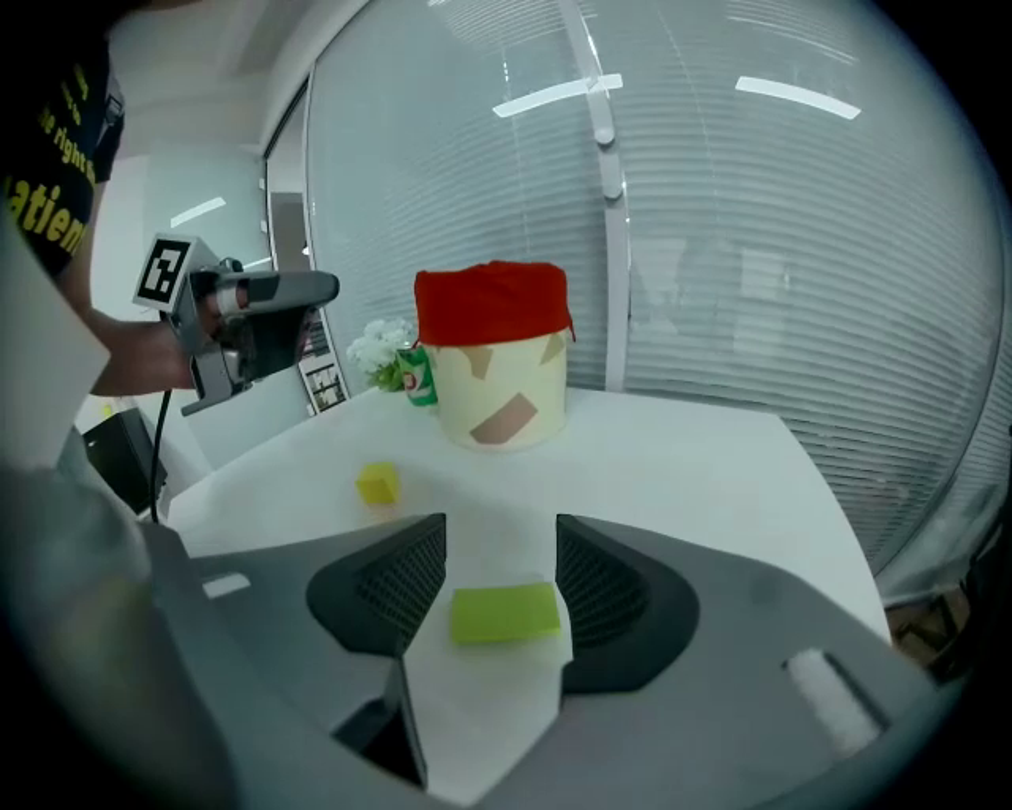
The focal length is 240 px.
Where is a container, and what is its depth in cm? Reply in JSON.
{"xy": [494, 372], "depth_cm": 23.0}
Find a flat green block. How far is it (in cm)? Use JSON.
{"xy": [505, 614], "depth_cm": 10.5}
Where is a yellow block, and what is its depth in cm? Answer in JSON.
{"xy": [377, 486], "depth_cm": 20.1}
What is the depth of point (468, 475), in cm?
24.1
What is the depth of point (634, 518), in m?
0.169
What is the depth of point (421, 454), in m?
0.279
